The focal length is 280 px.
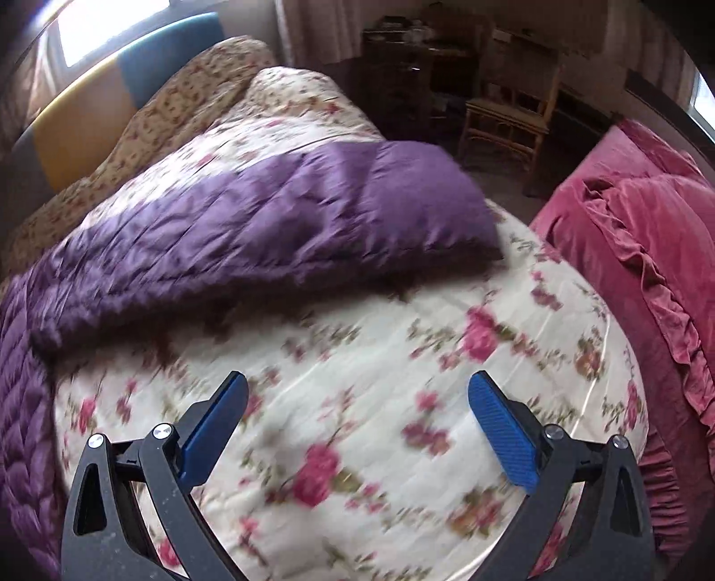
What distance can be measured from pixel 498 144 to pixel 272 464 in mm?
1308

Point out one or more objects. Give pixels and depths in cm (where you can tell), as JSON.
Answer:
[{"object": "bedspread", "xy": [380, 358], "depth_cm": 12.7}, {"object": "pink ruffled cover", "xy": [648, 250]}, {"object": "wooden chair", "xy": [510, 121], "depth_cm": 81.2}]

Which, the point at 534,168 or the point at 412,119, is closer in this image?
the point at 534,168

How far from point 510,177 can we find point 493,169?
0.091 m

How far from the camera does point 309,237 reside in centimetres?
13.7

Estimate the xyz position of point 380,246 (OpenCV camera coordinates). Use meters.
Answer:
(0.012, -0.027, 0.136)

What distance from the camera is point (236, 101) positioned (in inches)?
24.95

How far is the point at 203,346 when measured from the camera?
137 mm

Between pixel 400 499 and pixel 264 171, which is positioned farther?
pixel 264 171

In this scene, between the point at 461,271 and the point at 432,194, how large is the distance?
4.8 centimetres

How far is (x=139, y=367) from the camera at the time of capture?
131 millimetres

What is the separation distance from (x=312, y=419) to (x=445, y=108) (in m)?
1.556

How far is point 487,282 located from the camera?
0.144m

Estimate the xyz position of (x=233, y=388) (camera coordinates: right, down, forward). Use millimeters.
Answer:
(-47, 33, 94)

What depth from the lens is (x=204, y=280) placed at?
0.409 ft

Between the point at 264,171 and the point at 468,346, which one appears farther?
the point at 264,171

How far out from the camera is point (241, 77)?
60.0cm

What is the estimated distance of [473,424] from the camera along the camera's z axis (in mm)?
106
